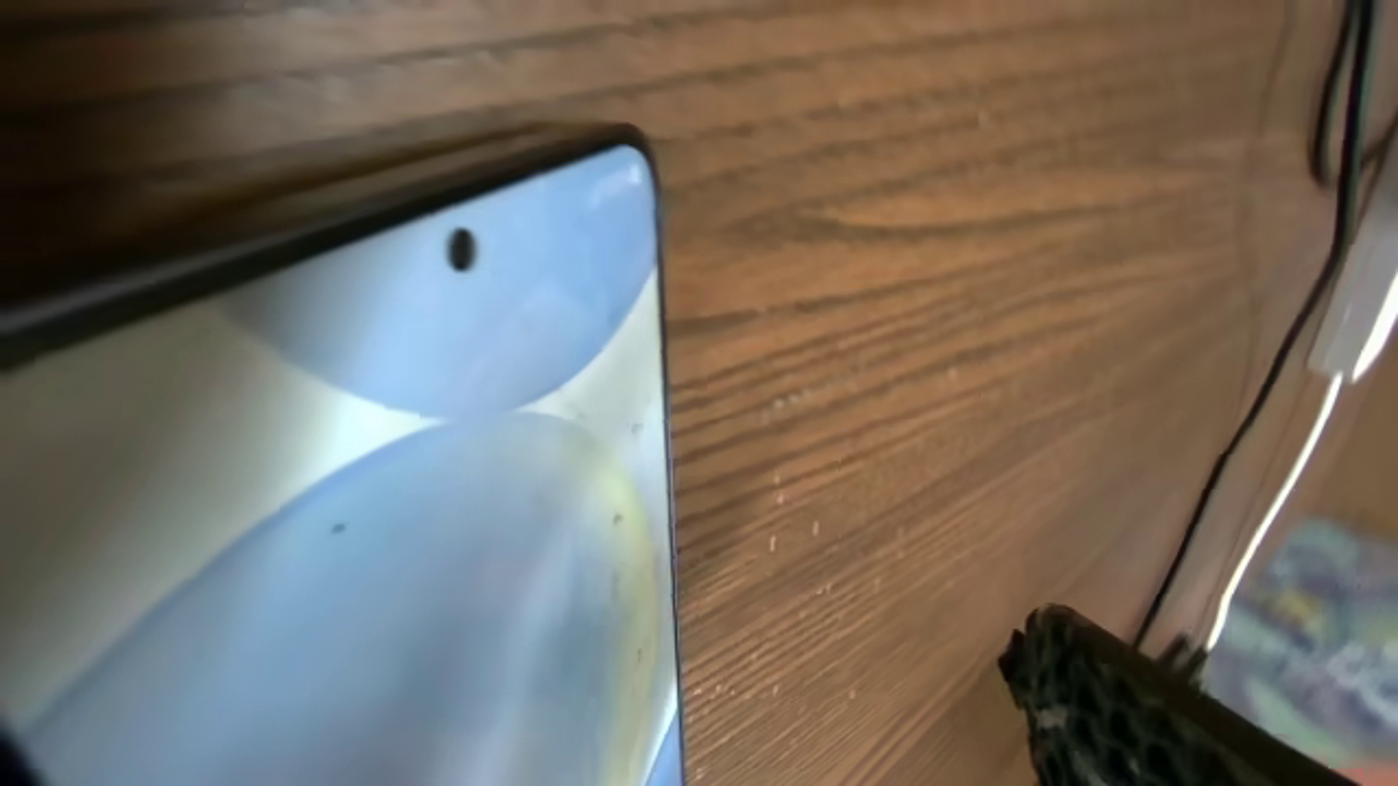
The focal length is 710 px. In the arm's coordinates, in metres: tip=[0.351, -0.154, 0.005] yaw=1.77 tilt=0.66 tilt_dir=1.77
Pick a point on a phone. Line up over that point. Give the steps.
Phone: pixel (337, 527)
Where the gripper would land: (623, 574)
Gap right in the image ≈ -0.036 m
Gap up in the image ≈ 0.029 m
Image right, in the arm's axes = (cos(yaw), sin(yaw)) = (cos(1.77), sin(1.77)) = (-0.198, 0.980)
Image up, in the arm's axes = (-sin(yaw), cos(yaw)) = (-0.980, -0.198)
Move = gap right · image right + gap up · image up = -0.036 · (-0.198, 0.980) + 0.029 · (-0.980, -0.198) = (-0.021, -0.041) m
Goal = tip + move = (0.351, -0.154) + (-0.021, -0.041) = (0.330, -0.195) m
Length of the move = √((-0.021)² + (-0.041)²) = 0.046 m
Already lined up (within 0.02 m)? 0.046 ≥ 0.02, so no
